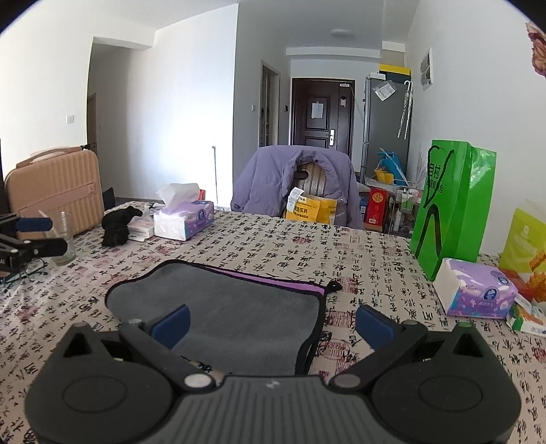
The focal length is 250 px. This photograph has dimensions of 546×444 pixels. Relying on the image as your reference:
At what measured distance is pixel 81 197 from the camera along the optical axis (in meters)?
0.558

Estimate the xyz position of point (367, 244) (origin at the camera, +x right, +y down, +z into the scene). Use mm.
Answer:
(222, -4, 580)

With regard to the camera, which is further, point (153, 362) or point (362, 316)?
point (362, 316)

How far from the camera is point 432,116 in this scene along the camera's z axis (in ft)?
5.084

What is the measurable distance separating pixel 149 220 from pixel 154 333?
617mm

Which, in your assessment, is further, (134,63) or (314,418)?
(134,63)

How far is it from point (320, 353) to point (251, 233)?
393 mm

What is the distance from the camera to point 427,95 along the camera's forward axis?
1642mm

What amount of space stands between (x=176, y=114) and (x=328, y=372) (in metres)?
3.383

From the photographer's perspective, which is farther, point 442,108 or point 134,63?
point 134,63

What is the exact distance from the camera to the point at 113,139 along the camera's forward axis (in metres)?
3.257

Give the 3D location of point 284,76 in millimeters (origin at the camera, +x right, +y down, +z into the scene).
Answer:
(194, -3088, 3867)

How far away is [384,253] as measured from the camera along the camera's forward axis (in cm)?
53.7

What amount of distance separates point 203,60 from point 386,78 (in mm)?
2189

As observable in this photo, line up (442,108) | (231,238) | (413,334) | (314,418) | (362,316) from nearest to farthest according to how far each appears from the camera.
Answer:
1. (314,418)
2. (413,334)
3. (362,316)
4. (231,238)
5. (442,108)

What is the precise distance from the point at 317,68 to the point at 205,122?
271.7cm

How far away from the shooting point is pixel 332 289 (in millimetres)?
401

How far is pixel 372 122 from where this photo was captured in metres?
2.606

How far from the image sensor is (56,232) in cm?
40.5

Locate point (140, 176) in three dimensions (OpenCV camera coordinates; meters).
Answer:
(-2.015, -1.061, 3.350)

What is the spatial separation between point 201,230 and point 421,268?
1.751 feet

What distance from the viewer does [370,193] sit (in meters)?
1.876

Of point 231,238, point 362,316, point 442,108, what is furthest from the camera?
point 442,108
